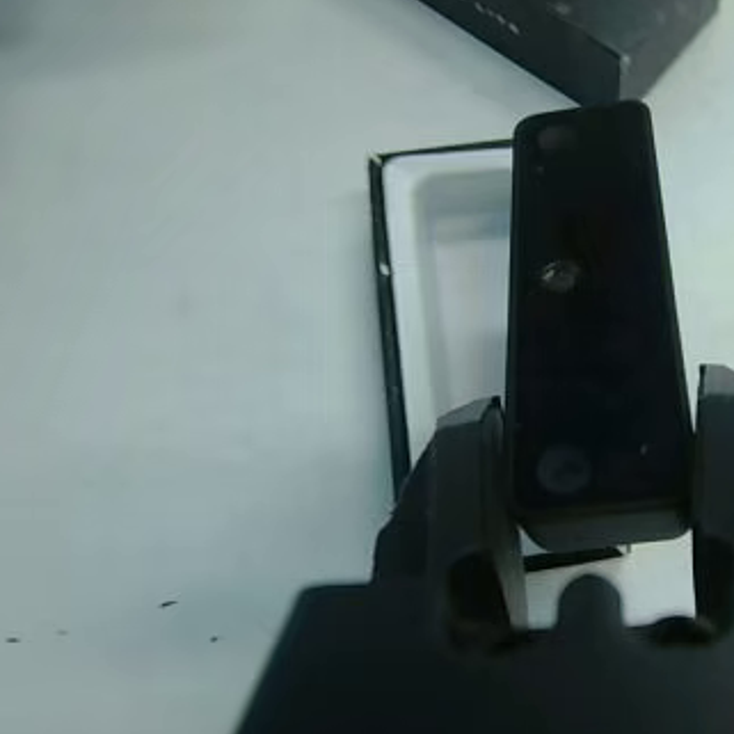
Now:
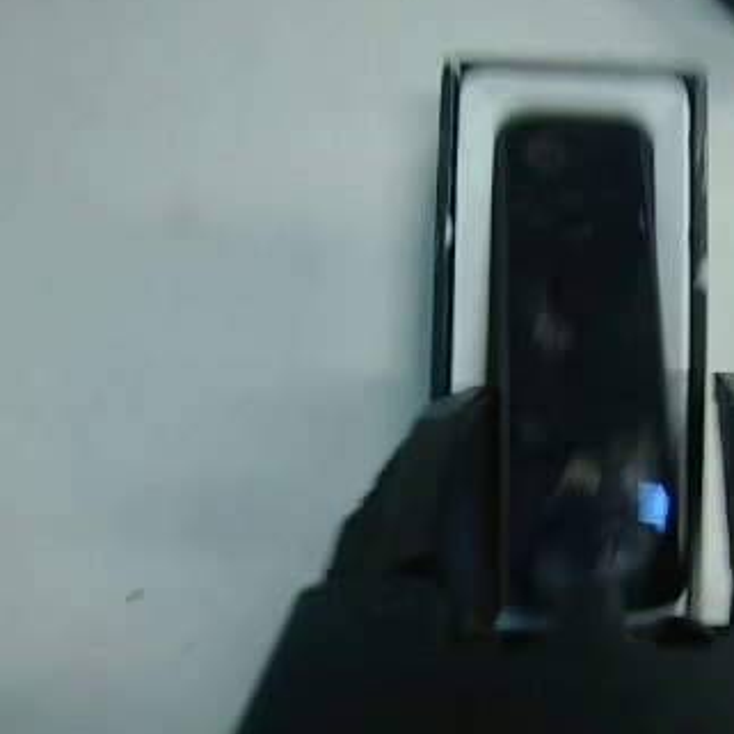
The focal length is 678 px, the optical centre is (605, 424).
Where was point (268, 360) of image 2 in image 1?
[240, 418]
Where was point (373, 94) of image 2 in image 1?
[309, 206]
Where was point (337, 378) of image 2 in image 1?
[298, 424]
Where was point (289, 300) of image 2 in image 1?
[253, 369]
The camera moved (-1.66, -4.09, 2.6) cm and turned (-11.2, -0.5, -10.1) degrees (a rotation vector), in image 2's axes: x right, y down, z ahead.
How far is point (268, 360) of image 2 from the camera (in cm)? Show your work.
In image 1: (240, 418)
Lens distortion: small
Without the rotation = (240, 418) rotated by (11.2, 0.5, 10.1) degrees = (255, 219)
Parallax in y = 219 - 360 = -141 px
Pixels from centre = 219 - 424 = -205 px
Depth = (focal length * move down - pixels from centre * move ahead) / parallax = (678 * (-4.09) - (-205) * 2.6) / (-141) = (-2773.02 - (-533)) / (-141) = -2240.02 / (-141) = 15.9 cm
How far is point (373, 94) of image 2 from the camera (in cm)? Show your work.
In image 1: (309, 206)
Lens distortion: small
Without the rotation = (309, 206) rotated by (11.2, 0.5, 10.1) degrees = (347, -5)
Parallax in y = -5 - 94 = -99 px
Pixels from centre = -5 - 424 = -429 px
Depth = (focal length * move down - pixels from centre * move ahead) / parallax = (678 * (-4.09) - (-429) * 2.6) / (-99) = (-2773.02 - (-1115.4)) / (-99) = -1657.62 / (-99) = 16.7 cm
